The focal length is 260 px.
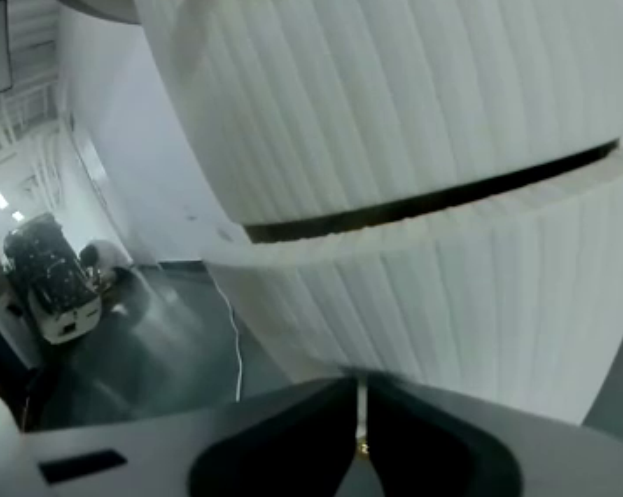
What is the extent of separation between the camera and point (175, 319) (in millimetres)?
1397

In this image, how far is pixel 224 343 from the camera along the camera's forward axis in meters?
0.990

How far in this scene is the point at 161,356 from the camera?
113.5cm

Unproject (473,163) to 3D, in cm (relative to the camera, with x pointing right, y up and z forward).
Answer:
(6.2, 3.4, 8.7)

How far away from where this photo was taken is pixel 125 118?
1.434 m

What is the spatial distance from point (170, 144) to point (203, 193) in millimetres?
311

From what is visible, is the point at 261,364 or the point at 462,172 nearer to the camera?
the point at 462,172

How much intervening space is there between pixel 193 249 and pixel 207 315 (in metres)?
0.647

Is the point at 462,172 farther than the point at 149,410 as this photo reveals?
No

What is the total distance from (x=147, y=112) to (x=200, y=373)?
129.2 centimetres

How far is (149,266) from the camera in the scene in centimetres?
273.1

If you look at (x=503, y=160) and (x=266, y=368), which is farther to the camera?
(x=266, y=368)

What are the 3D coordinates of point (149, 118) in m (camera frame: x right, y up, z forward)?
(-0.878, 0.677, 1.248)

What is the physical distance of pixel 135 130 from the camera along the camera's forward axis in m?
1.416

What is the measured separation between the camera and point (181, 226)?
1677 millimetres

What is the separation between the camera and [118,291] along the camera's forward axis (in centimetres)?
256.5

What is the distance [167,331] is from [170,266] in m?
1.108

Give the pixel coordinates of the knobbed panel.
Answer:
(370,28)
